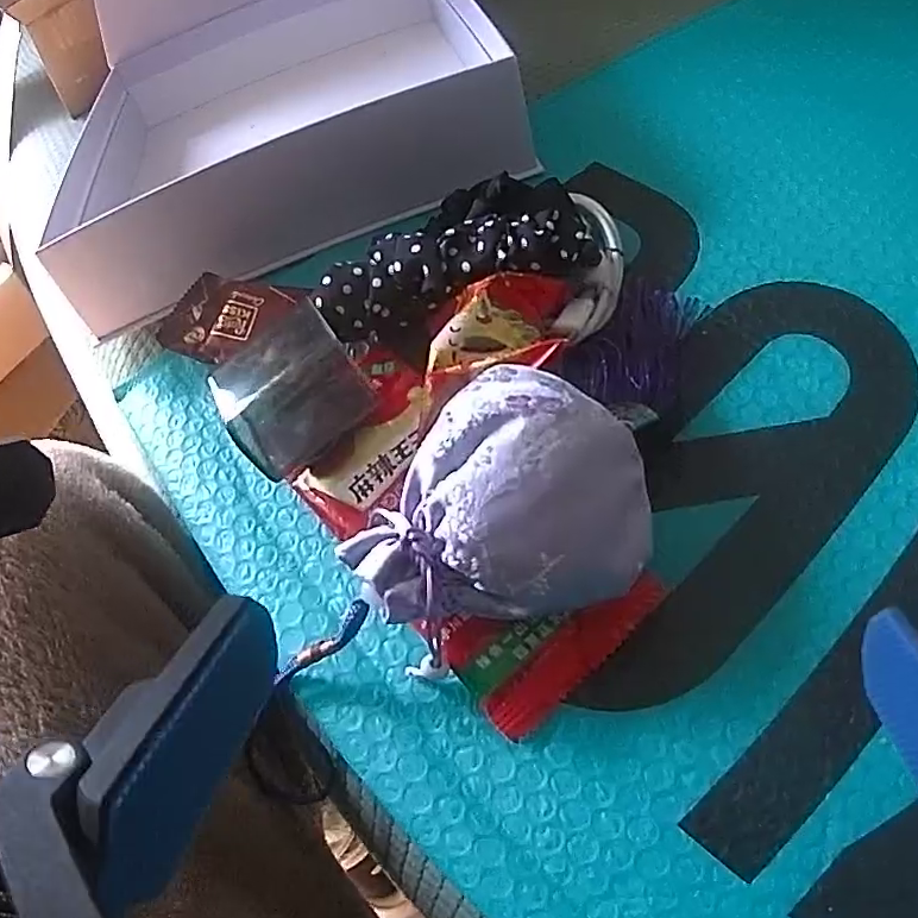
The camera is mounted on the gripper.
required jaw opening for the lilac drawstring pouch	60 mm.
